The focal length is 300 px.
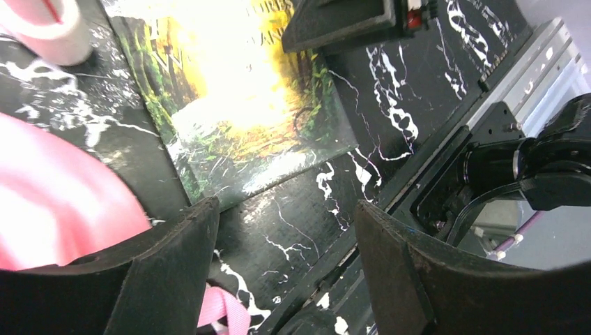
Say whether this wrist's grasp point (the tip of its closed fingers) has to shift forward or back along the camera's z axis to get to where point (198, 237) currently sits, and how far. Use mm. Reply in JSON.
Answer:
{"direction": "back", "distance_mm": 31}

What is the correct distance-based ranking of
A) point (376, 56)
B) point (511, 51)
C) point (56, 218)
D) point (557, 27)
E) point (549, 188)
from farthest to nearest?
point (557, 27)
point (511, 51)
point (376, 56)
point (549, 188)
point (56, 218)

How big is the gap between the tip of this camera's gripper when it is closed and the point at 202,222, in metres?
0.042

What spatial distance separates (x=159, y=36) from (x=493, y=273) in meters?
0.238

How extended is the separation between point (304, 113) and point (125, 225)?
0.511 feet

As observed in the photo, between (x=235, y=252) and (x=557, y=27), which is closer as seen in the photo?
(x=235, y=252)

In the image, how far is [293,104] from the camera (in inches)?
9.77

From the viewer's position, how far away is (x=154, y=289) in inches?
3.18

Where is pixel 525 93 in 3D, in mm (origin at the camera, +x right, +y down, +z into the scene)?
(316, -104, 400)

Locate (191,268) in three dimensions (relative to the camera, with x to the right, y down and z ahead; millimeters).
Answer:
(-36, 36, 110)

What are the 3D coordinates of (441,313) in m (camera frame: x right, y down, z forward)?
(0.033, 0.032, 0.066)

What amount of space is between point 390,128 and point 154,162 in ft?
0.726

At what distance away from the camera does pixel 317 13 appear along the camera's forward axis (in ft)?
0.644

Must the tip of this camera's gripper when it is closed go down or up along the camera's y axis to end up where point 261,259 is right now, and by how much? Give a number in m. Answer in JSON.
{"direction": "down", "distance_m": 0.055}

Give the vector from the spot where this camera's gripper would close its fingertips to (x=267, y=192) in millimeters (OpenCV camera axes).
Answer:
(-16, 0, 101)

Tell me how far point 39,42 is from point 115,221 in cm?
10.5

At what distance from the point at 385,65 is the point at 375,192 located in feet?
0.429

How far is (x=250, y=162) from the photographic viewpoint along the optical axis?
0.767ft

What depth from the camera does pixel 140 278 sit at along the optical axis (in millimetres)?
73

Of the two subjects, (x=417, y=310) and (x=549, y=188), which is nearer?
(x=417, y=310)

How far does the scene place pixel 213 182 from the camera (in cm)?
22.5

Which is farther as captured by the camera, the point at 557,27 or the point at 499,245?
the point at 557,27

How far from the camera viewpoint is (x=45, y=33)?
0.155m

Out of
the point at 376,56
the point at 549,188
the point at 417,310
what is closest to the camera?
the point at 417,310

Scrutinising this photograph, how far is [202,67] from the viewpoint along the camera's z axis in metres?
0.224

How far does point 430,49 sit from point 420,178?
0.146 m

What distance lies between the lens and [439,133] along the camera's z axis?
33.2 centimetres
